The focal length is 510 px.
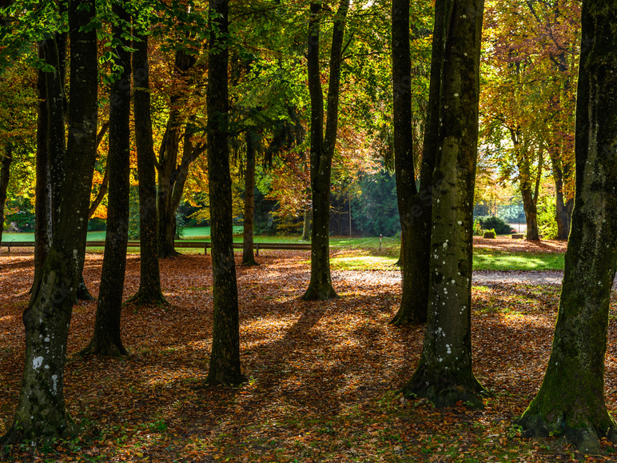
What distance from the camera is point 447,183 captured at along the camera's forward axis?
5.93 metres

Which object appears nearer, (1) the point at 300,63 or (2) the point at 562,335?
(2) the point at 562,335

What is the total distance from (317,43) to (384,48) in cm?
237

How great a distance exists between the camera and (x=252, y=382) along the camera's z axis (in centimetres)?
726

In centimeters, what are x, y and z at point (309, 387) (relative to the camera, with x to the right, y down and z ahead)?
(2, 218, 707)

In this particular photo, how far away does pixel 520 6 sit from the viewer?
2235 cm

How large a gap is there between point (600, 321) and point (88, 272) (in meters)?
18.5

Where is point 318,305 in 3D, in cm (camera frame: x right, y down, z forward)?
(26, 184, 1263)

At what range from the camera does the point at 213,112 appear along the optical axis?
264 inches

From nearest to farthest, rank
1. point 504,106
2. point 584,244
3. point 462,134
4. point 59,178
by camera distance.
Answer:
point 584,244 < point 462,134 < point 59,178 < point 504,106

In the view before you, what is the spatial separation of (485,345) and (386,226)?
42.5 meters

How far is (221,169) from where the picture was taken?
271 inches

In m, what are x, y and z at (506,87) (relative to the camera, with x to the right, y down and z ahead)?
(8.65, -6.29, 21.76)

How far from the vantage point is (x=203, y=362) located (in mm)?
8294

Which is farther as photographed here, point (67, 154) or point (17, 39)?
point (17, 39)

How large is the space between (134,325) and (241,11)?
693cm

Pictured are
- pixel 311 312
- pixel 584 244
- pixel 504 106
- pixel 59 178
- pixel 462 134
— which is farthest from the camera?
pixel 504 106

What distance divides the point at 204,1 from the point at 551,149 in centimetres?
1682

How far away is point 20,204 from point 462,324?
4885cm

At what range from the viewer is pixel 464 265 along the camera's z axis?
19.6 ft

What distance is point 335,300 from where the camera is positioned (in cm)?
1312

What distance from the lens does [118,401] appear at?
21.5 ft

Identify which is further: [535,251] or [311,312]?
[535,251]
